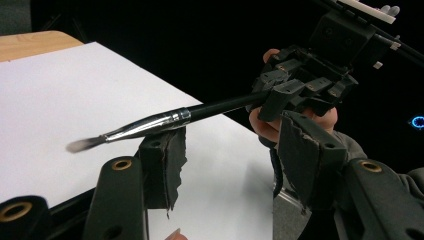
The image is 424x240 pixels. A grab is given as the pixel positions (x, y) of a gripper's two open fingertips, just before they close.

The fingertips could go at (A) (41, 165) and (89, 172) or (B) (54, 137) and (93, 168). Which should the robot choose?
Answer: B

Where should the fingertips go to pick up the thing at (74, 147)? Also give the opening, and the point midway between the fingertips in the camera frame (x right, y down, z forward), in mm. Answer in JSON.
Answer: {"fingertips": [[62, 158], [83, 146]], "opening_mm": 30, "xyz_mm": [-175, 40, 272]}

